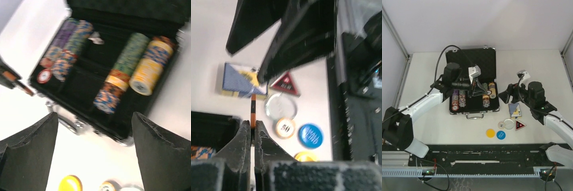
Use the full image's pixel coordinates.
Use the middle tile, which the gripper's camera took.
### How far is the spot at (x=274, y=96) from where the picture was taken in millimetres? Reply in plain English.
It's roughly 407 mm from the lens.

### How far is the spot at (x=275, y=98) from where the picture was taken in millimetres? Reply in plain English.
It's roughly 406 mm from the lens.

### How far is the spot at (x=352, y=73) from where the picture was taken in millimetres? Reply in plain English.
It's roughly 506 mm from the lens.

